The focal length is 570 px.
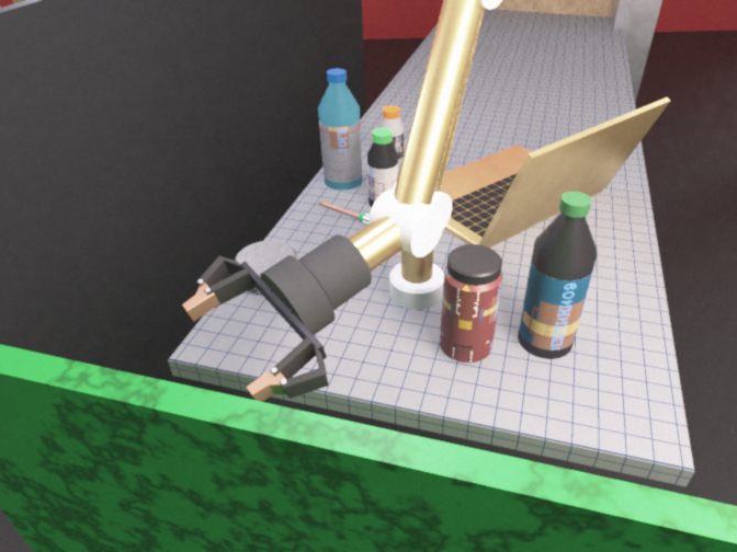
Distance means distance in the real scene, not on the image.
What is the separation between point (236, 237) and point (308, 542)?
3.922 ft

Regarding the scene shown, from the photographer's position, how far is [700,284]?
1776 millimetres

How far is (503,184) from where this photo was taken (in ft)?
3.181

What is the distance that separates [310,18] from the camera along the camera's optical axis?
1719 mm

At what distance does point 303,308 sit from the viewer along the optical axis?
52.4cm

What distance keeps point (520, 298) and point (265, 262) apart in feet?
1.124

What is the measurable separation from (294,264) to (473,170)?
0.570 meters

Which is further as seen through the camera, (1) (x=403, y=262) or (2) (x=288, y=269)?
(1) (x=403, y=262)

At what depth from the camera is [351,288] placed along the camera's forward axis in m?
0.557

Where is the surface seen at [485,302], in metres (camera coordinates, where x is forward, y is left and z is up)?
(0.602, -0.124, -0.028)

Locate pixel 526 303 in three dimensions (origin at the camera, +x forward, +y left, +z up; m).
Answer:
(0.647, -0.182, -0.032)

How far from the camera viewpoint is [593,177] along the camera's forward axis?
0.882 m

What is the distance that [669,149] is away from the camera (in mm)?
2537

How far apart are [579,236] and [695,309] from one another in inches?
53.62

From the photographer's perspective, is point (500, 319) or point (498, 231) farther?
point (498, 231)

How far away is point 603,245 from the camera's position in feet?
2.761

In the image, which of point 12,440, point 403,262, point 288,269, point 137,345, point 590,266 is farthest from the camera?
point 137,345
